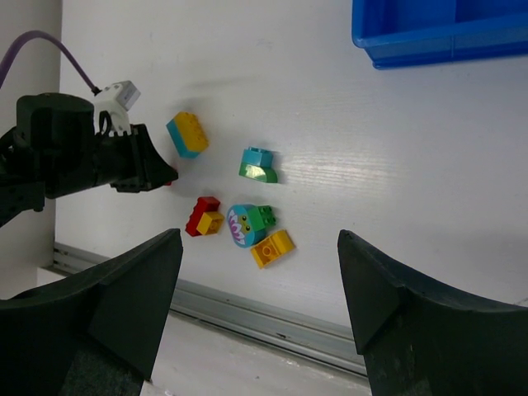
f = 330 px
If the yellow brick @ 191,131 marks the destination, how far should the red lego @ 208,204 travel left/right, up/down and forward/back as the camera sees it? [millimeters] 29 millimetres to the left, 113 millimetres up, 14 millimetres forward.
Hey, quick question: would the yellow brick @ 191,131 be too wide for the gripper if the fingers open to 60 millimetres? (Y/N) N.
